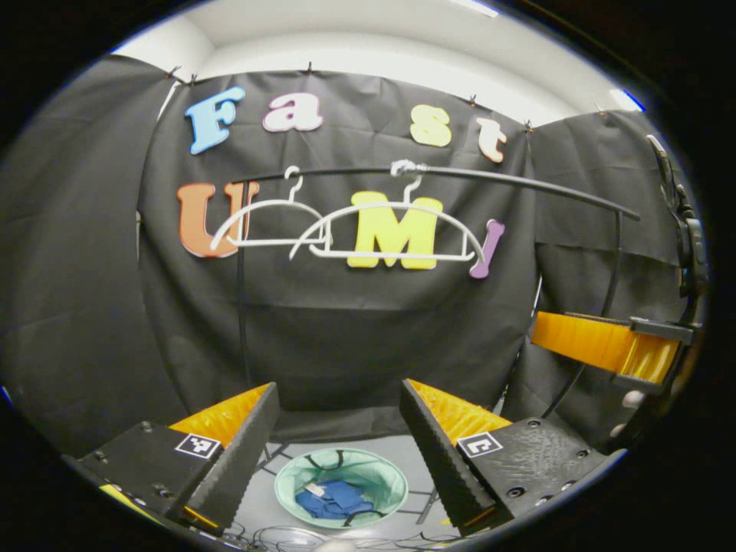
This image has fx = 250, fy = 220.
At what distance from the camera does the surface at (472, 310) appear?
Maybe 88cm.
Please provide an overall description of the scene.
A wide-angle camera looks past two black and orange gripper fingers towards a dark curtain decorated with colourful letters. White hangers are suspended from a black rail in front of the curtain. Below them, a round, light green basket containing blue fabric rests on the floor.
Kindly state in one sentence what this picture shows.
The picture shows a robotic gripper facing a clothes rail with white hangers, with a basket of blue fabric below and colourful letters on a dark curtain behind.
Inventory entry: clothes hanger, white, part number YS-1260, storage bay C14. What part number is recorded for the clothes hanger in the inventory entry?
The recorded part number is YS-1260.
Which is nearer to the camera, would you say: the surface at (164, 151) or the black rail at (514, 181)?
The black rail at (514, 181), by the look of it.
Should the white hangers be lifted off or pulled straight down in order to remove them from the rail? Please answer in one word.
Lifted
